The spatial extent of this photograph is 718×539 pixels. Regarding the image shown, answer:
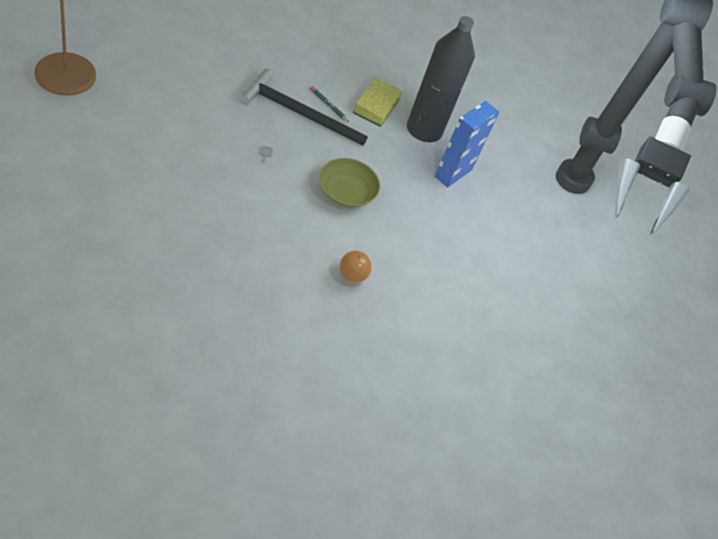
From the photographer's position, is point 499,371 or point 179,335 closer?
point 179,335

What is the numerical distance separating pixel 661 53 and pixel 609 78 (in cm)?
64.1

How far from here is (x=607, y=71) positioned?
2.360 m

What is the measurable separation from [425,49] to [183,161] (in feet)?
2.398

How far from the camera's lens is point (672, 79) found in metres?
1.702

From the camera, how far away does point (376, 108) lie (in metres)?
2.034

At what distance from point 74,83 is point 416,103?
2.411ft

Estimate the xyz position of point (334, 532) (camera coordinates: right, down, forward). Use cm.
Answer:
(-4.0, 42.7, 146.6)

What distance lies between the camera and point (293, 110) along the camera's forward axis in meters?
2.000

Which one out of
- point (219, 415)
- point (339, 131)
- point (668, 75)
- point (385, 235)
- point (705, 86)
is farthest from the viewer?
point (668, 75)

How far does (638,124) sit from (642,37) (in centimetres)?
36.7

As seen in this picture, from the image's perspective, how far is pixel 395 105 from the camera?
82.42 inches

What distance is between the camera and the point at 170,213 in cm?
177.3

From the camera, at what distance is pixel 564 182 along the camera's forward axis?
2.046m

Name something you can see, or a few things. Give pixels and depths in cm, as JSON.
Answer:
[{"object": "marker", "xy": [328, 103], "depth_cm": 204.0}, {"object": "hammer", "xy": [297, 107], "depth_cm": 199.5}]

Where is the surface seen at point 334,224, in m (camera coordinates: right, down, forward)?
(-0.051, -0.093, 1.849)

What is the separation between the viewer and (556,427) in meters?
1.679

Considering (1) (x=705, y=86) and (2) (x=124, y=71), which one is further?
(2) (x=124, y=71)
